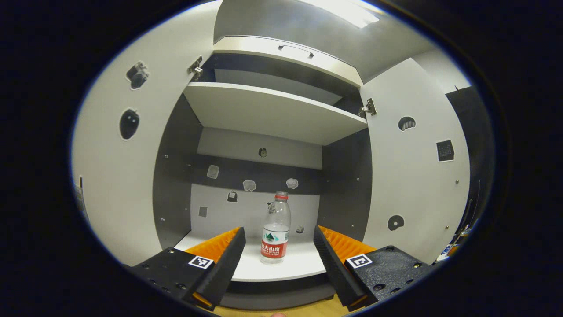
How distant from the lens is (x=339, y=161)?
0.465m

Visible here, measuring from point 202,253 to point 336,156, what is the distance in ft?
1.645

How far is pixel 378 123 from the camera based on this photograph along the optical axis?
288 millimetres

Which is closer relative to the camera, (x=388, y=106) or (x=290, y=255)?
(x=388, y=106)

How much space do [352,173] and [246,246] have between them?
427 millimetres

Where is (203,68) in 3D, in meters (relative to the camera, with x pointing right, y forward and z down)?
(-0.203, 0.252, -0.277)

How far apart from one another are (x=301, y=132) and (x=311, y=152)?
14.1 centimetres

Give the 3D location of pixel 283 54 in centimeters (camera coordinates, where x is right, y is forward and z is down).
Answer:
(0.8, 28.1, -33.1)

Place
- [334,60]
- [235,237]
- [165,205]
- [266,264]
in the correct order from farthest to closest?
[334,60]
[266,264]
[165,205]
[235,237]

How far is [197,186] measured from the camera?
0.420 m

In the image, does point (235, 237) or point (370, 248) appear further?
point (235, 237)

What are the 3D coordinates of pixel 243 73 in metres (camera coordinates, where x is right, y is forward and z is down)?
(-0.116, 0.350, -0.310)

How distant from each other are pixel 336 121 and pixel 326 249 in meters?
0.348

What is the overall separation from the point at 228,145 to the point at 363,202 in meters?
0.481

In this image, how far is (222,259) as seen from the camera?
0.073 metres

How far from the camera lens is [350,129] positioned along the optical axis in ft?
1.251

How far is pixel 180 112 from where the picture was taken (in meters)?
0.256

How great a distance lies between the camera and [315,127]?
406mm

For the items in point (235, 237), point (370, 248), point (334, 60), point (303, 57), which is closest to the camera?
point (370, 248)

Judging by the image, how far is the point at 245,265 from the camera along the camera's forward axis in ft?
0.804

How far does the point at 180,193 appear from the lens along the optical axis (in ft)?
1.028

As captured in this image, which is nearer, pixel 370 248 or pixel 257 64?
pixel 370 248

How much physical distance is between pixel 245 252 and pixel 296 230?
0.800ft
